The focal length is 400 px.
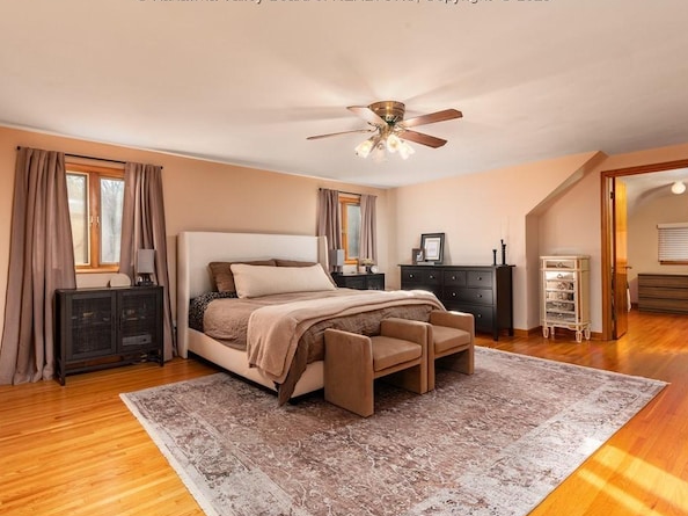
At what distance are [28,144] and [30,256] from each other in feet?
3.48

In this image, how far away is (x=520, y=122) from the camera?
3.65 meters

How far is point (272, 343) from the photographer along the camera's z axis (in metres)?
2.96

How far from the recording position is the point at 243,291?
4255 mm

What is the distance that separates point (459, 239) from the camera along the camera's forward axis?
621cm

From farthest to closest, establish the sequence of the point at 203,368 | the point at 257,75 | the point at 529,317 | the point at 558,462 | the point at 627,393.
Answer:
the point at 529,317 → the point at 203,368 → the point at 627,393 → the point at 257,75 → the point at 558,462

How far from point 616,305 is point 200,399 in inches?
201

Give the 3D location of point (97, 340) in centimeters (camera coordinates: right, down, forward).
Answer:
(-236, 79, 380)

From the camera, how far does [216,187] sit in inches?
198

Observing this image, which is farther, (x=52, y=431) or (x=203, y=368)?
(x=203, y=368)

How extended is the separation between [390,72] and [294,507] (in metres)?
2.53

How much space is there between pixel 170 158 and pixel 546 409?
452 centimetres

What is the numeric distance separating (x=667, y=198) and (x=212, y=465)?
29.9ft

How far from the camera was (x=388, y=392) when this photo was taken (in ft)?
10.7

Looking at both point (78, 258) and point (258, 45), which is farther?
point (78, 258)

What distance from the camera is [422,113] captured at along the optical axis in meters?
3.36

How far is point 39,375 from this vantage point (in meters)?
3.68

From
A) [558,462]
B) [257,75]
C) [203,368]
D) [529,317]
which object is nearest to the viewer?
[558,462]

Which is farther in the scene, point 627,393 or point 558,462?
point 627,393

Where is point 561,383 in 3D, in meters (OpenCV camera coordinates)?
(1.90, 1.10, 3.48)

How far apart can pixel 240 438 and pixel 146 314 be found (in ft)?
7.15

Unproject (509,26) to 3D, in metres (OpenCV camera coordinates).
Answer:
(0.86, -1.20, 2.08)

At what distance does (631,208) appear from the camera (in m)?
7.83
